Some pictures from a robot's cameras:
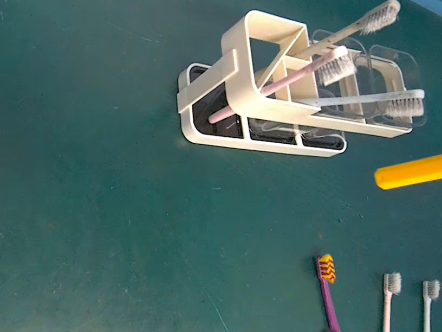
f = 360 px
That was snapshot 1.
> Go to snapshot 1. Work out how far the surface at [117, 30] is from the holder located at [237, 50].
about 135 millimeters
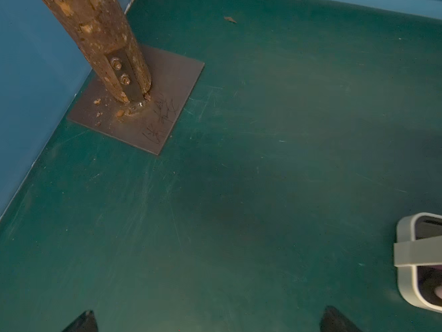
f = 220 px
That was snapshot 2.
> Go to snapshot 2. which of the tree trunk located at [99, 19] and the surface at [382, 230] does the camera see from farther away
the surface at [382, 230]
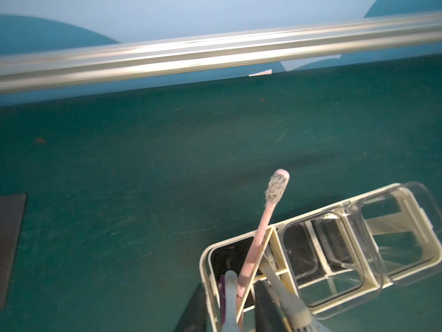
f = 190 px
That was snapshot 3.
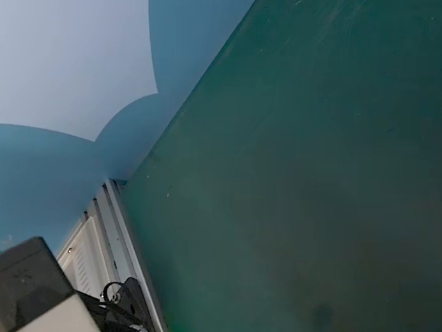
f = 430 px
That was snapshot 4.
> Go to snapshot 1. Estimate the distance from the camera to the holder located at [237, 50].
about 312 millimeters
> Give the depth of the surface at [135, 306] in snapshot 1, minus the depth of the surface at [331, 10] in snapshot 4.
-195 millimeters
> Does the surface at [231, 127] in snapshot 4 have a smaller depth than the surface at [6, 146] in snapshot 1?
no
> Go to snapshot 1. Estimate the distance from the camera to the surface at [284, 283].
about 420 millimeters
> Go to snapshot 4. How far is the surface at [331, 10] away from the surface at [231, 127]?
about 161 millimeters
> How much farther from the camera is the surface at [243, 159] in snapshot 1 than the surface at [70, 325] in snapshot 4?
292 millimeters
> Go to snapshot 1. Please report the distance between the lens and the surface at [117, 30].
about 358 millimeters
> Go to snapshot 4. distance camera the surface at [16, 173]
about 634 millimeters
